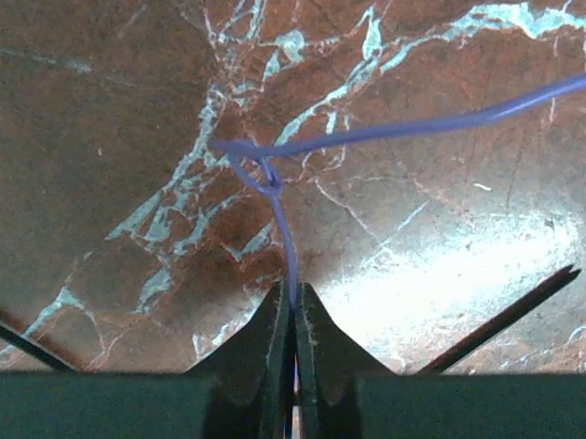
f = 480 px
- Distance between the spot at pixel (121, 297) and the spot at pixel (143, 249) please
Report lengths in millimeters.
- 18 millimeters
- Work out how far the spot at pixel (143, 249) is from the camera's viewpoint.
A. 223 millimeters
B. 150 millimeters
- B
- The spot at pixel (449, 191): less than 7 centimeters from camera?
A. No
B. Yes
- A
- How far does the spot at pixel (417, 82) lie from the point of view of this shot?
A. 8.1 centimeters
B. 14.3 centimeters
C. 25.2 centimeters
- B
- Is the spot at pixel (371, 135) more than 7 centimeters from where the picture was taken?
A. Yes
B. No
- A
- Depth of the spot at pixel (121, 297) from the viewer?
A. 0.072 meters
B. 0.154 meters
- B
